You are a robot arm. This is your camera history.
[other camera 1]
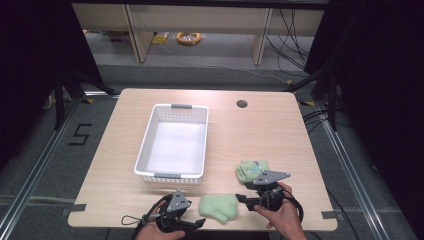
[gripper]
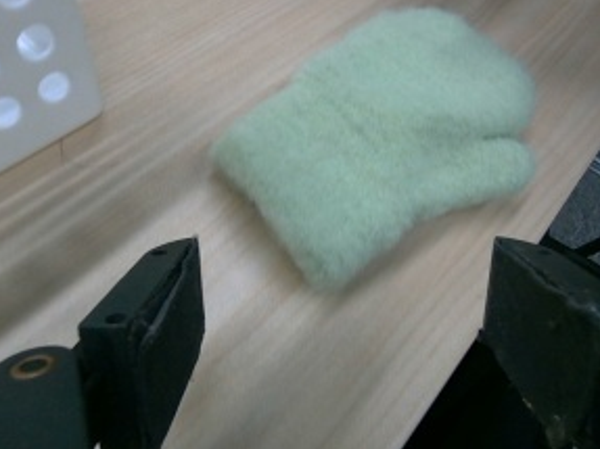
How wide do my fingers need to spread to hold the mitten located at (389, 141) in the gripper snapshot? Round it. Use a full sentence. For the mitten located at (389, 141) in the gripper snapshot, the width is 7cm.
